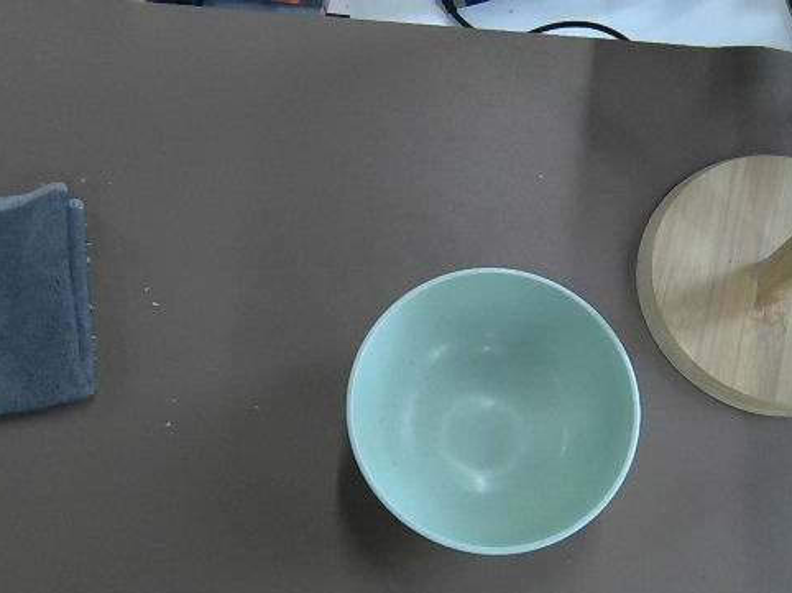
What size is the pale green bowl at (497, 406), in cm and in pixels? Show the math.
Actual span ≈ 13.3 cm
Edges: (347, 411), (638, 411)
Apparent span = 638 − 347 = 291 px
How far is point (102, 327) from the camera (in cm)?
41.3
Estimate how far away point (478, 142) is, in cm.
44.4
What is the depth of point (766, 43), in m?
0.586
